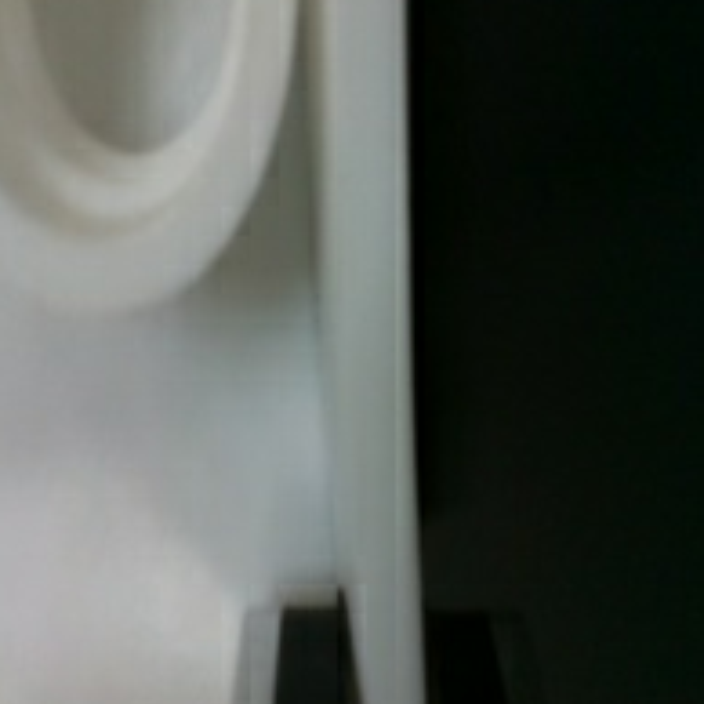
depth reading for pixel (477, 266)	9.5 cm
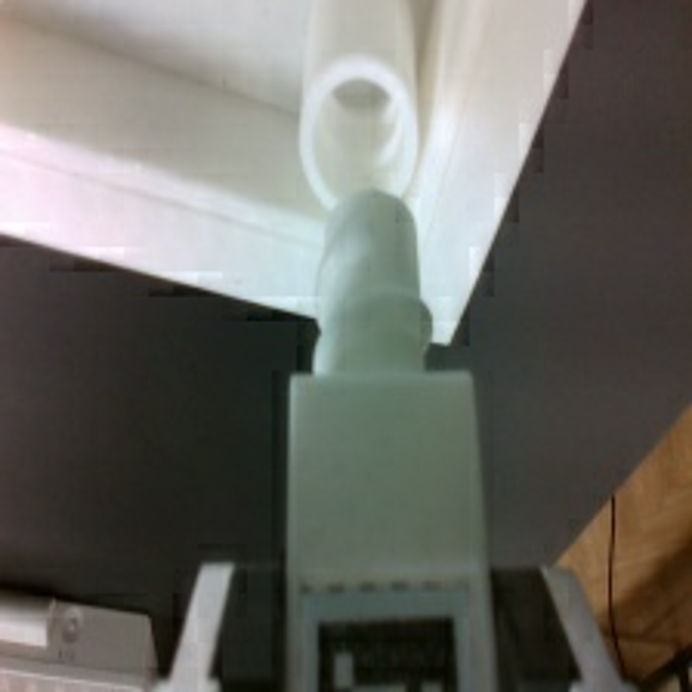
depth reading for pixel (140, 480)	27.8 cm
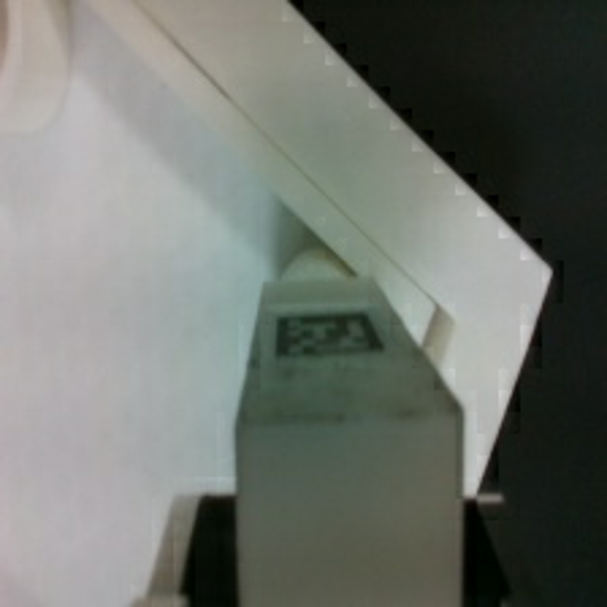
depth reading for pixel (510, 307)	12.0 cm
